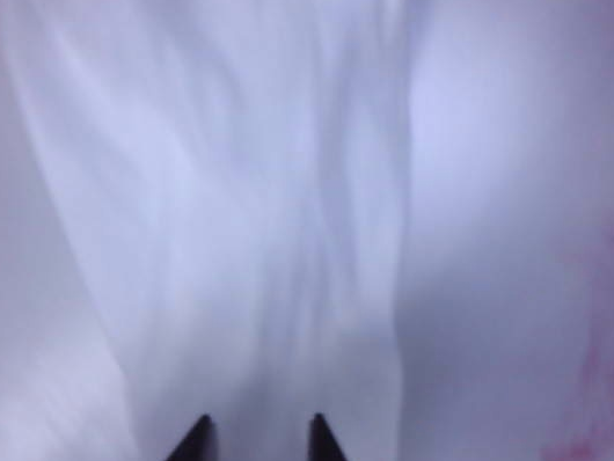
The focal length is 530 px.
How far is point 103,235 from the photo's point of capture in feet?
0.493

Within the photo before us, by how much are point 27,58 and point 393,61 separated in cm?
10.7

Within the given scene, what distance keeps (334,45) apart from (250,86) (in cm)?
2.5

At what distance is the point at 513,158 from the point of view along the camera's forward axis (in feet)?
0.440

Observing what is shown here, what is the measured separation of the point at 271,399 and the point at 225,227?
4.8 cm

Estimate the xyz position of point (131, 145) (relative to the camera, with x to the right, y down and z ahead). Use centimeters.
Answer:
(-5.0, -2.4, 15.1)

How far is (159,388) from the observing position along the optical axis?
146 mm

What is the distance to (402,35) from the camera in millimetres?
137

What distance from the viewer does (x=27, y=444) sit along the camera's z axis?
15.2 centimetres

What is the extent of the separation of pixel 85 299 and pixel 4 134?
5.4 cm

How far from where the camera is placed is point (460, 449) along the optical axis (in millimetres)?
134

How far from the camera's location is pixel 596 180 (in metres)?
0.130

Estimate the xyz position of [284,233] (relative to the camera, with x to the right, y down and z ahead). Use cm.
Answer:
(-0.6, 0.1, 14.5)

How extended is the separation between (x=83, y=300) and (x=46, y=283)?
12 mm

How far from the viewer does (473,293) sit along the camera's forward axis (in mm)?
138

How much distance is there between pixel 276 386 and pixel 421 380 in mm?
39

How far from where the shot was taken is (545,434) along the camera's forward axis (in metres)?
0.131

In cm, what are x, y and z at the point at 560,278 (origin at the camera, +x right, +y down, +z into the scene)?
(6.4, 1.2, 13.4)
